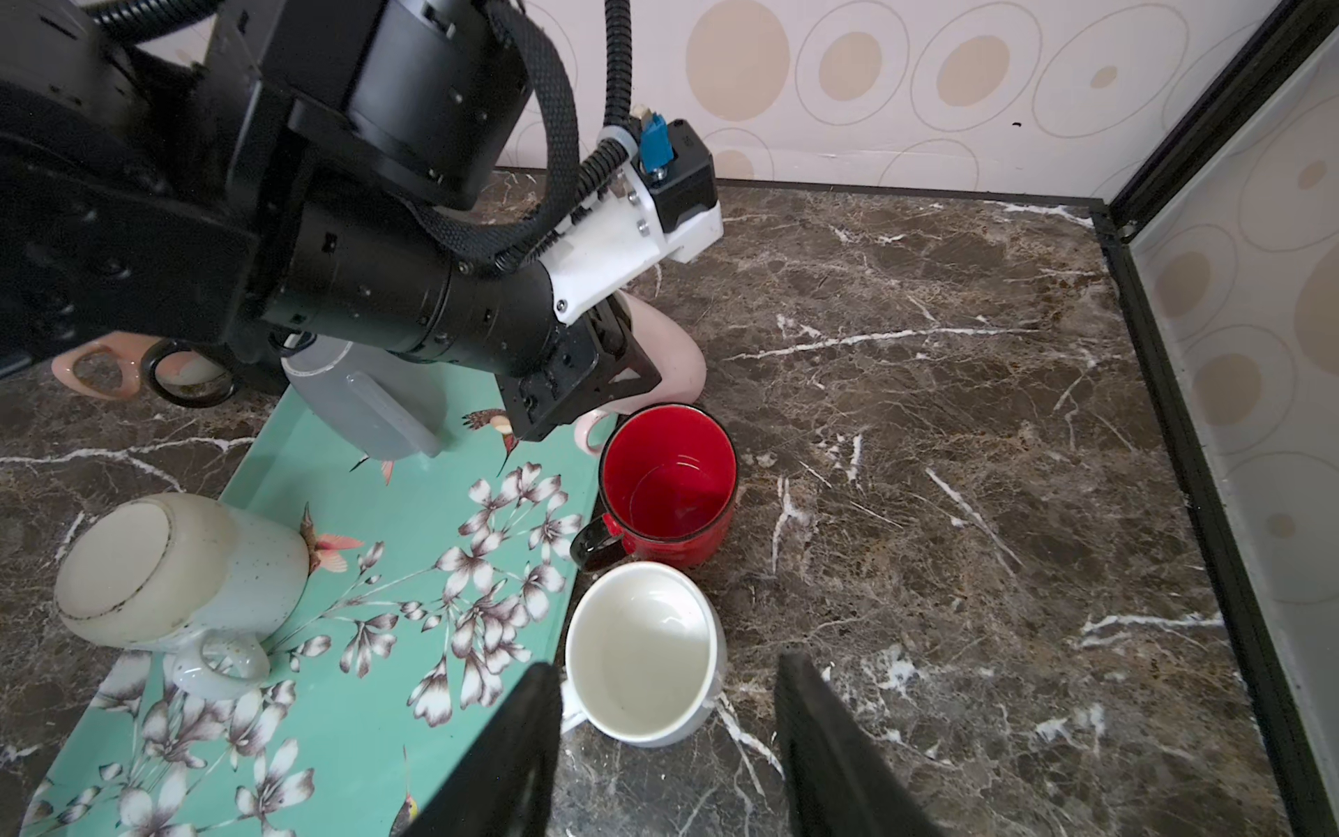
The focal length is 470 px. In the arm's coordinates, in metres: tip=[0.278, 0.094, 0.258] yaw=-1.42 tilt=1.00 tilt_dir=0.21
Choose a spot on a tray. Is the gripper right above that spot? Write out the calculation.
Tray: at (328, 754)
Spot straight below the gripper: (694, 700)
Gap right in the image ≈ -0.242 m
Gap up in the image ≈ -0.031 m
Image right, in the arm's axes = (cos(yaw), sin(yaw)) = (cos(-1.42), sin(-1.42)) = (0.150, -0.989)
Image up, in the arm's axes = (-sin(yaw), cos(yaw)) = (0.989, 0.150)
Move = gap right * image right + gap up * image up = -0.242 * (0.150, -0.989) + (-0.031) * (0.989, 0.150) = (-0.067, 0.235) m
New position = tip + move = (0.278, 0.094) + (-0.067, 0.235) = (0.211, 0.329) m
Distance to move = sqrt((-0.067)^2 + 0.235^2) = 0.244 m
Lined up (within 0.02 m)? 0.244 >= 0.02, so no
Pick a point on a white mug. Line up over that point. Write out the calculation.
White mug: at (183, 577)
Spot straight below the gripper: (694, 700)
Gap right in the image ≈ -0.302 m
Gap up in the image ≈ 0.055 m
Image right, in the arm's axes = (cos(yaw), sin(yaw)) = (cos(-1.42), sin(-1.42)) = (0.150, -0.989)
Image up, in the arm's axes = (-sin(yaw), cos(yaw)) = (0.989, 0.150)
Move = gap right * image right + gap up * image up = -0.302 * (0.150, -0.989) + 0.055 * (0.989, 0.150) = (0.009, 0.307) m
New position = tip + move = (0.278, 0.094) + (0.009, 0.307) = (0.287, 0.401) m
Distance to move = sqrt(0.009^2 + 0.307^2) = 0.307 m
Lined up already (within 0.02 m)? 0.307 >= 0.02, so no
